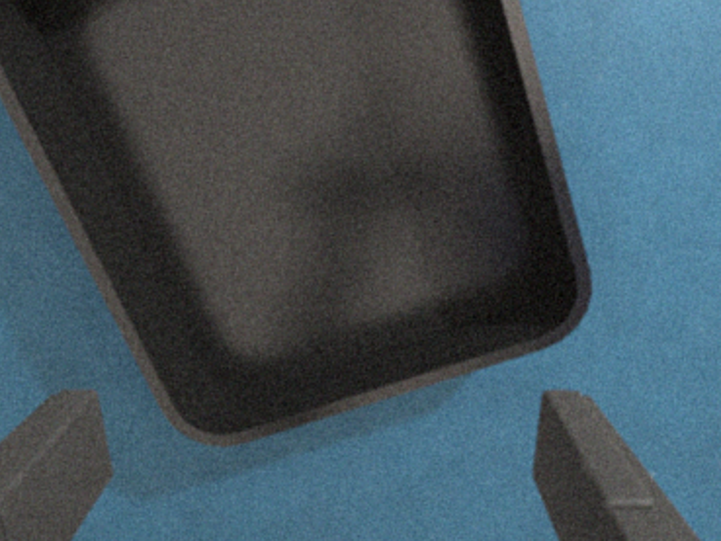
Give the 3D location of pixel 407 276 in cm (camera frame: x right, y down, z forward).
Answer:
(2.6, 0.3, 26.3)

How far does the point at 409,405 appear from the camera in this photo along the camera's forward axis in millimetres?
291

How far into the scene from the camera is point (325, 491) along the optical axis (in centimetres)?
31.1

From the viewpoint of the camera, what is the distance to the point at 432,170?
0.802 feet

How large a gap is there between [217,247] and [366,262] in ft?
0.26

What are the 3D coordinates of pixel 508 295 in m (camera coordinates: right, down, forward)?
(0.081, 0.013, 0.265)

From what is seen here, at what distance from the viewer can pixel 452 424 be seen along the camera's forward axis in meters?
0.29

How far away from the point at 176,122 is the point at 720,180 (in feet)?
0.92

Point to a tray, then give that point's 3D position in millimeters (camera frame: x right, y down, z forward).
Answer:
(288,127), at (-36, -72, 239)

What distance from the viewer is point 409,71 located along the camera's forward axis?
9.03 inches

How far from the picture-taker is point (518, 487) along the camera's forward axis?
0.31m

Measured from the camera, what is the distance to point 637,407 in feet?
0.95

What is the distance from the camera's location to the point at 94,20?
0.23 meters
